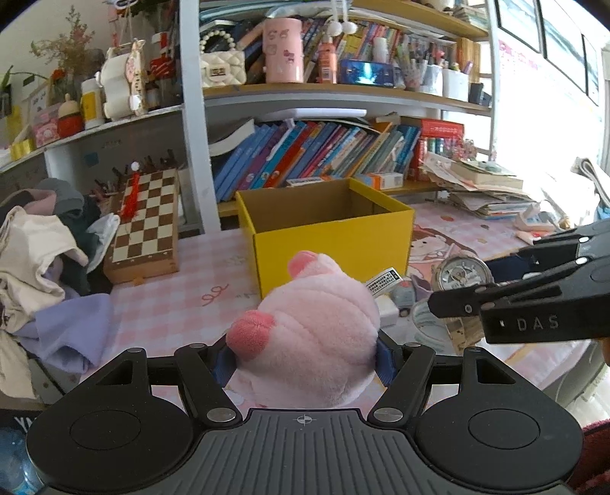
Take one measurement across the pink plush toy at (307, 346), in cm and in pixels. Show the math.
True size ≈ 6.0 cm
Edges: (260, 303), (360, 394)
Size in pixels = sqrt((360 - 260)^2 + (394 - 303)^2) = 135 px
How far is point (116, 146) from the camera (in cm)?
69.3
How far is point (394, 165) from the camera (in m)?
0.808
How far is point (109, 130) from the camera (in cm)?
66.2
